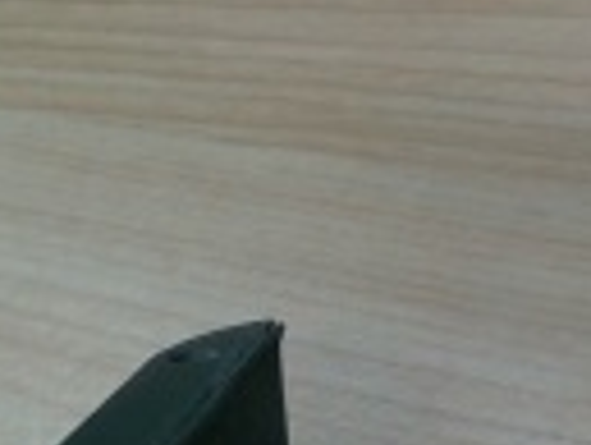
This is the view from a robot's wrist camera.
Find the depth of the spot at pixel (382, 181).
131 millimetres

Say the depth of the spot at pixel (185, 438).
73 millimetres

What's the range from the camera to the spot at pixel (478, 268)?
121 millimetres

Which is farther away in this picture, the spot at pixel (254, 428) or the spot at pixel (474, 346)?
The spot at pixel (474, 346)

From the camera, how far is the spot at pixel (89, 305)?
130 millimetres

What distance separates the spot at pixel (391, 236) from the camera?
126 millimetres

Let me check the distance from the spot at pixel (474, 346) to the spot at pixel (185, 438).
50 millimetres

